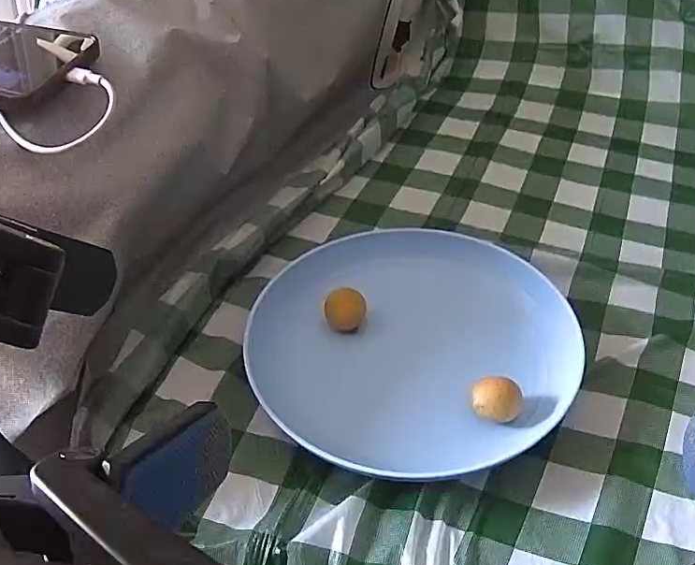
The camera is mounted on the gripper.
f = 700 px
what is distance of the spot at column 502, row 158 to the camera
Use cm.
about 59 cm
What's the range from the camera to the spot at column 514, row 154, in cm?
about 59 cm
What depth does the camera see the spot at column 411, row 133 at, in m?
about 0.62 m
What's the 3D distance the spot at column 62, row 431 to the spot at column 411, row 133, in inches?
about 16 in
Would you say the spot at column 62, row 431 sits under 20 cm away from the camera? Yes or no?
no
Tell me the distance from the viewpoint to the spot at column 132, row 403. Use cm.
about 39 cm
